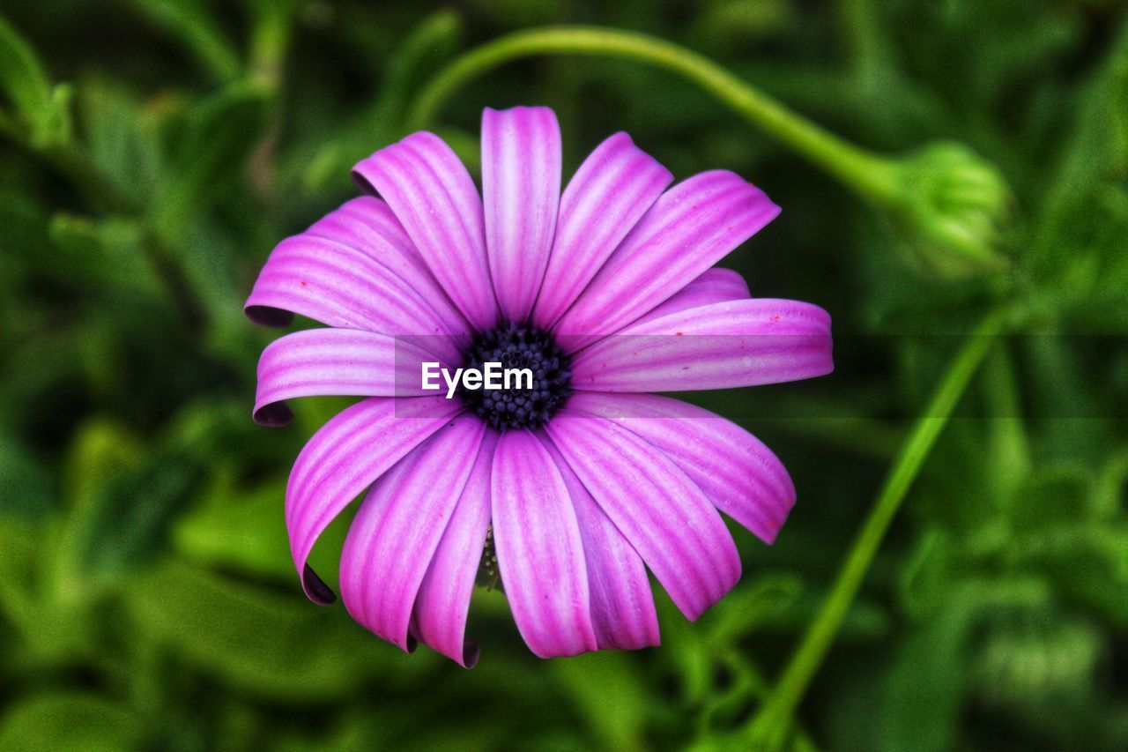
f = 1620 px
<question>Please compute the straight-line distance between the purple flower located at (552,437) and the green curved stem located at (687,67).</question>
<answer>7.1 cm</answer>
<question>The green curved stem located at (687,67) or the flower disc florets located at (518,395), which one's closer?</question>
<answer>The flower disc florets</answer>
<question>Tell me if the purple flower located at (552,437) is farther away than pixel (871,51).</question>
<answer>No</answer>
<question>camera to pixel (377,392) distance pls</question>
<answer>16.8 cm</answer>
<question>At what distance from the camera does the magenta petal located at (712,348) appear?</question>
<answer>17.1 cm</answer>
